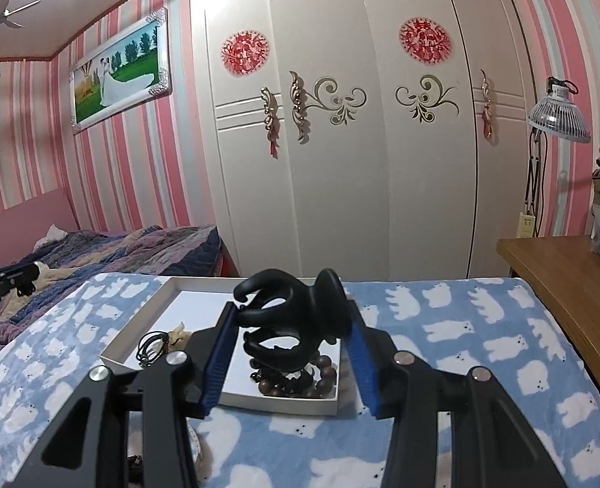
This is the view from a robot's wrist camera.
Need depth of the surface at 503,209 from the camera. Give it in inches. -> 38.3 inches
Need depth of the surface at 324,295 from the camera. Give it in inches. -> 4.6 inches
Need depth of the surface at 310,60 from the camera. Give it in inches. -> 35.9 inches
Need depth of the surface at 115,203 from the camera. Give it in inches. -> 81.2 inches
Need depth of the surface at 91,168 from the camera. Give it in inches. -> 77.3 inches
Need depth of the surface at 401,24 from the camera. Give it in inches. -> 30.6 inches
